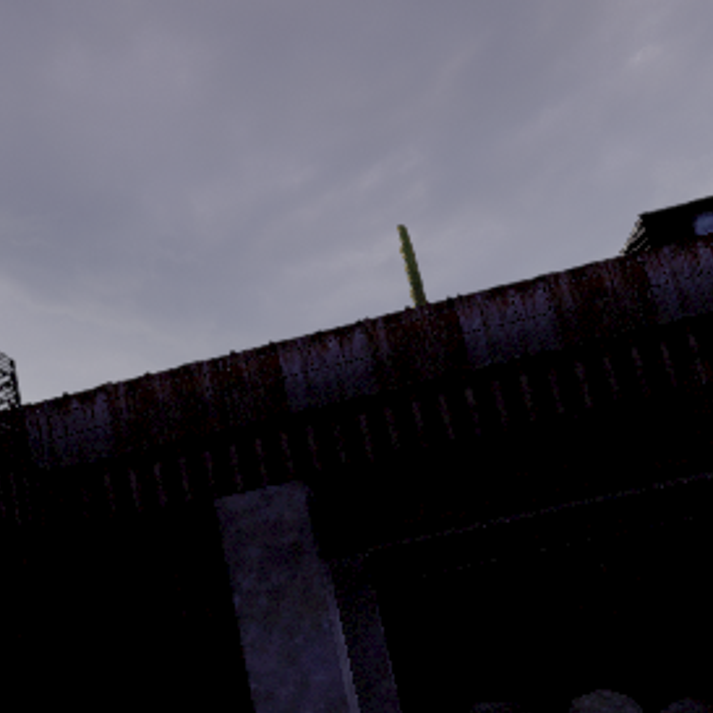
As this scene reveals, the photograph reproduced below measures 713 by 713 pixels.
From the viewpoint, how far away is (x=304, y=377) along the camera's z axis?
18464mm

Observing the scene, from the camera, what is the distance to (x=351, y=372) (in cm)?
1840

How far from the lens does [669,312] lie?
18.2 metres

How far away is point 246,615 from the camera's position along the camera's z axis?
524 cm

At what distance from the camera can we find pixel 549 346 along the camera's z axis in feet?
59.7

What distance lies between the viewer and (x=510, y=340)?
60.1ft

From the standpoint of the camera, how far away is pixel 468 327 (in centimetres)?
1849

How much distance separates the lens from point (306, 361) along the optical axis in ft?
60.9

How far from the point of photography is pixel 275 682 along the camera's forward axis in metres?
5.09
